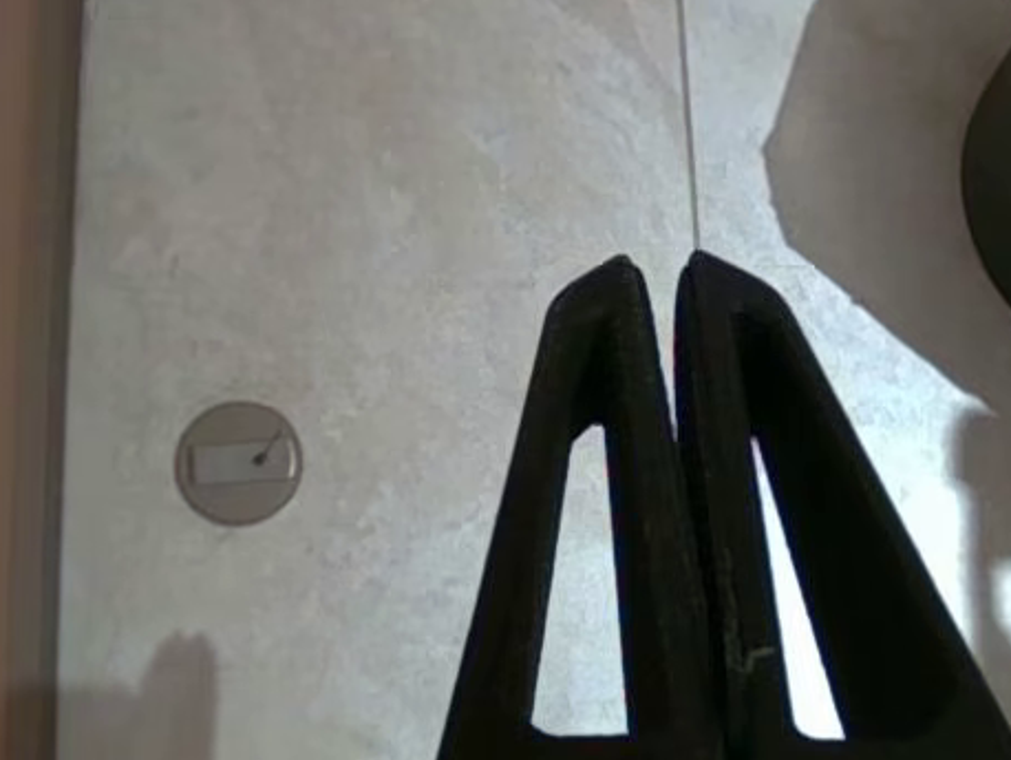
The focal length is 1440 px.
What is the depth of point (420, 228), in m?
0.695
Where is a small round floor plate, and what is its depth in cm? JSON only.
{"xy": [241, 467], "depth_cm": 66.2}
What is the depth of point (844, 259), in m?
0.701
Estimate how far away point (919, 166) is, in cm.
71.3
